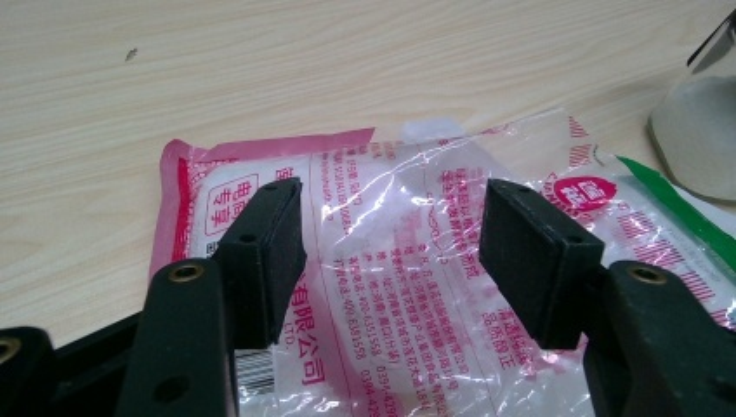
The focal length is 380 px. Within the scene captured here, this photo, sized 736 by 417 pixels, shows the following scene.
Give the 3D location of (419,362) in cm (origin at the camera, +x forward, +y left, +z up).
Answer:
(12.1, -1.7, -4.9)

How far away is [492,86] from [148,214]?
0.22 meters

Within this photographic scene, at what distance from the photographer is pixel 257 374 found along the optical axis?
0.404 feet

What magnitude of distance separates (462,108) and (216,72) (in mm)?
165

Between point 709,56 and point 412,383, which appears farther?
point 709,56

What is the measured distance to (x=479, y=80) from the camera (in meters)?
0.26

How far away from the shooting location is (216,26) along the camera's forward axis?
284mm

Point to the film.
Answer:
(391, 235)

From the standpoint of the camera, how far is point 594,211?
14.1cm

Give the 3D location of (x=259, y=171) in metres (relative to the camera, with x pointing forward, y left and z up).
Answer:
(0.158, 0.045, 0.016)

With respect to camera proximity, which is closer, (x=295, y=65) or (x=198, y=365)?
(x=198, y=365)

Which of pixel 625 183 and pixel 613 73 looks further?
pixel 613 73

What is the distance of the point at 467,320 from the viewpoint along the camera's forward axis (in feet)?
0.42

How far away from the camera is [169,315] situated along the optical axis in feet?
0.20

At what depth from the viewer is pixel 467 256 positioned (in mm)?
139

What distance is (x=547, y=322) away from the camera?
8.0 cm

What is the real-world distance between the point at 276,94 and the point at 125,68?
0.349 ft

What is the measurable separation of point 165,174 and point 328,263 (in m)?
0.10
